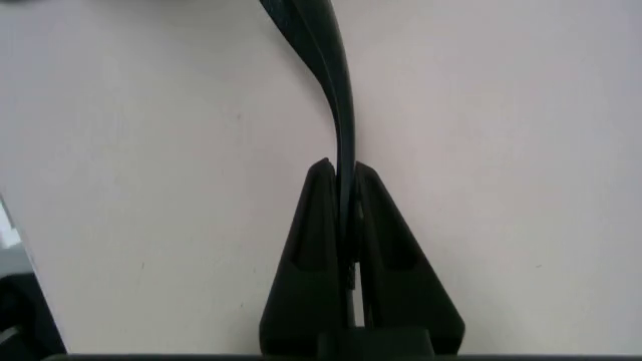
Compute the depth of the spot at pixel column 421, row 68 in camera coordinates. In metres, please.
Around 0.163 meters.
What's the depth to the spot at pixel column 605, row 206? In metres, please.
Around 0.168 meters.
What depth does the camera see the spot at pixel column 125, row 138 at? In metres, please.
Around 0.130 meters.
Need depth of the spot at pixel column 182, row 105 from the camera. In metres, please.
Around 0.137 meters.
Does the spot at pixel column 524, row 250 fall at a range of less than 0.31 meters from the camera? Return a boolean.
True
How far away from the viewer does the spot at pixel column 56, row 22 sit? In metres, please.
Around 0.135 meters.
